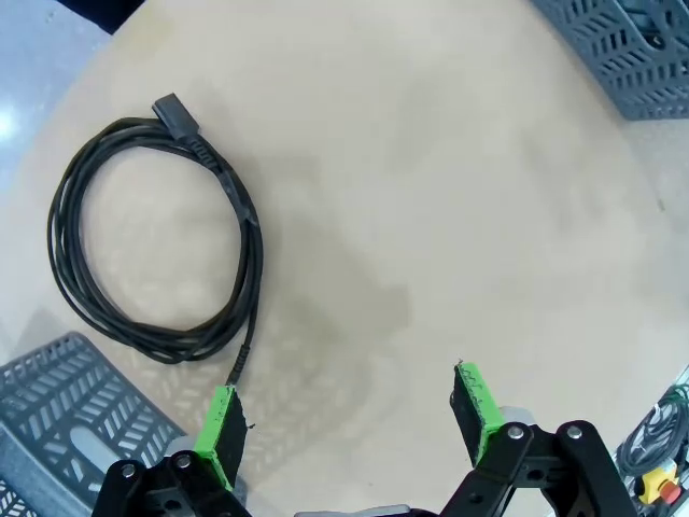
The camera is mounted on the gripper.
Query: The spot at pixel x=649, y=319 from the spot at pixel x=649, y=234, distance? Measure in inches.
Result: 3.2 in
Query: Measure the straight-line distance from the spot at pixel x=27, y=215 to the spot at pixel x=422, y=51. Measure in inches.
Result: 12.5 in
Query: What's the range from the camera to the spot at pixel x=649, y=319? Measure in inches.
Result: 11.2 in
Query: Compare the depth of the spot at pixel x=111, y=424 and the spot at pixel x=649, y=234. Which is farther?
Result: the spot at pixel x=649, y=234
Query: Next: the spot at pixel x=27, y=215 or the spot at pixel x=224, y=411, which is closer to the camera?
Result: the spot at pixel x=224, y=411
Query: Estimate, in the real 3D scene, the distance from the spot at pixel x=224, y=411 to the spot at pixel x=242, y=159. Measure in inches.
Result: 6.7 in
